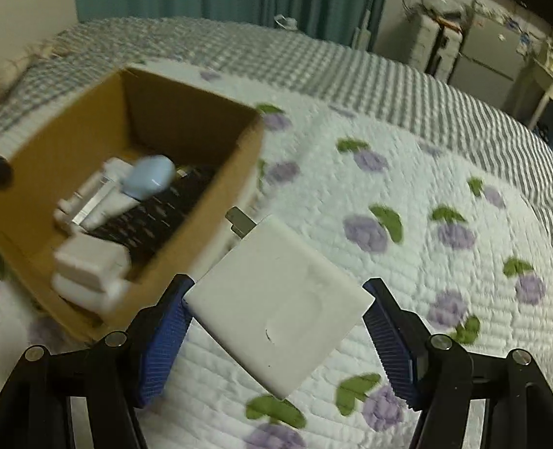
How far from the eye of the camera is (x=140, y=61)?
46.5cm

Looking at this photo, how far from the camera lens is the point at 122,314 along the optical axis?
0.15 metres

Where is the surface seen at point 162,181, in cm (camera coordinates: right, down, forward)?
(-11.0, -4.1, 27.3)

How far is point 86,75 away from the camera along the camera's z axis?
1.436ft

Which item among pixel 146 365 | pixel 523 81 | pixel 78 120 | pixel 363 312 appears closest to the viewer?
pixel 146 365

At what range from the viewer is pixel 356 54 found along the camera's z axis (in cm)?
53.3

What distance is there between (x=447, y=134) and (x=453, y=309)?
0.996 feet

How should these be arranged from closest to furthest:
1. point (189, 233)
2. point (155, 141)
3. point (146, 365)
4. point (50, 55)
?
point (146, 365)
point (189, 233)
point (155, 141)
point (50, 55)

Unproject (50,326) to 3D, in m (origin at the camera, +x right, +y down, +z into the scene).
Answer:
(-0.216, 0.104, 0.217)

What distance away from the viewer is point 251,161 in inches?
9.50

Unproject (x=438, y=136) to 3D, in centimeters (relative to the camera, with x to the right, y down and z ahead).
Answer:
(26.1, -13.7, 41.7)

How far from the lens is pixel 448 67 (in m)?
1.39

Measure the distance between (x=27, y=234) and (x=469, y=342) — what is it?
0.46 metres

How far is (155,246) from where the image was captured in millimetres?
234

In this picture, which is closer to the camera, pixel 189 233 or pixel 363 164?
pixel 189 233

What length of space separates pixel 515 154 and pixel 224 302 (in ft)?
1.95

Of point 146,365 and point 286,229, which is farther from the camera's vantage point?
point 286,229

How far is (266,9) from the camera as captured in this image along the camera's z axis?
1883mm

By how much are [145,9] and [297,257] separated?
1.47 m

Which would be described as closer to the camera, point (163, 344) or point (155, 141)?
point (163, 344)

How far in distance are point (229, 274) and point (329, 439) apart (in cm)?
19.8

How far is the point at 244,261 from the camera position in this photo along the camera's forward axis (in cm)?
10.4
